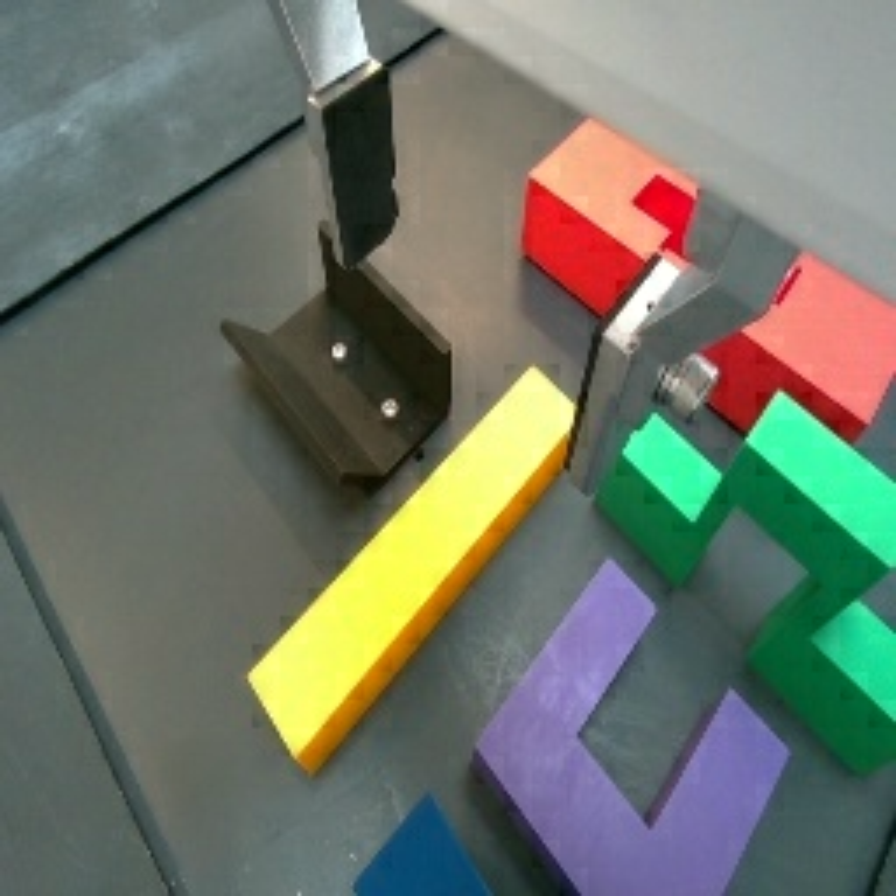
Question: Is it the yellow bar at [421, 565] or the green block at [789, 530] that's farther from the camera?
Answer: the yellow bar

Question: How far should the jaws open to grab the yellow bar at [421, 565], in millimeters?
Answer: 50 millimeters

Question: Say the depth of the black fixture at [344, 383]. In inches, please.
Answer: 14.1 inches

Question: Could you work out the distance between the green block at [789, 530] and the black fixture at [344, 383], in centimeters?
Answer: 25.2 centimeters

